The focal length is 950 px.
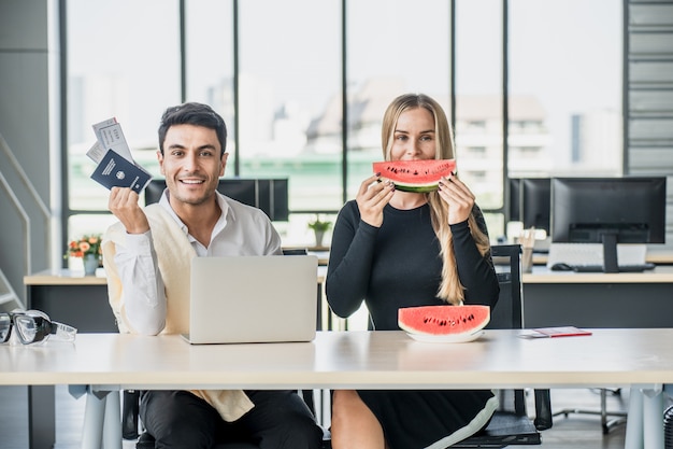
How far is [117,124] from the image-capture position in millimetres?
2486

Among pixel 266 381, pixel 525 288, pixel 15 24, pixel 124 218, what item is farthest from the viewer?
pixel 15 24

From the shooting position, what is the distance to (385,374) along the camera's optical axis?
2053 millimetres

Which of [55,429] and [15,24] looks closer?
[55,429]

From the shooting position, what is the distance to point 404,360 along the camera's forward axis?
7.20ft

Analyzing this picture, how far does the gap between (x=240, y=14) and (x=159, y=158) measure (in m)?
5.38

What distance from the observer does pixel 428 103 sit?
2855 millimetres

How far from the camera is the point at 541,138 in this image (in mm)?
7961

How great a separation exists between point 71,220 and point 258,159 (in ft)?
5.39

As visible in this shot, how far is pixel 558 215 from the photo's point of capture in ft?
15.2

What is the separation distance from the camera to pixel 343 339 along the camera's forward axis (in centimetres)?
248

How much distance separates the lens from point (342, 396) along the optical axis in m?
2.38

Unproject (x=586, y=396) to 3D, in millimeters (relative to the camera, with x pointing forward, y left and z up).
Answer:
(5262, -1378, -949)

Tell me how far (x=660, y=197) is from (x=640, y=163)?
342cm

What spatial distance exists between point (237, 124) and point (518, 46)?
2436 millimetres

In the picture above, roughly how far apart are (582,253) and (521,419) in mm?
2306

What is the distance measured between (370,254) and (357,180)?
5397mm

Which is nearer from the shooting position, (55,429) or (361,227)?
(361,227)

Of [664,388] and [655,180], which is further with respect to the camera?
[655,180]

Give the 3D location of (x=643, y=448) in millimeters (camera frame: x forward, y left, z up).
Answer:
(2467, -794, -578)

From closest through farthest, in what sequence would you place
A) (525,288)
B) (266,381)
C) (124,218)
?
(266,381)
(124,218)
(525,288)

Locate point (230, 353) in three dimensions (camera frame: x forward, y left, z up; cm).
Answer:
(224, 25, -30)

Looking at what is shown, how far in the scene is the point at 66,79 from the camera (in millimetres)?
7945
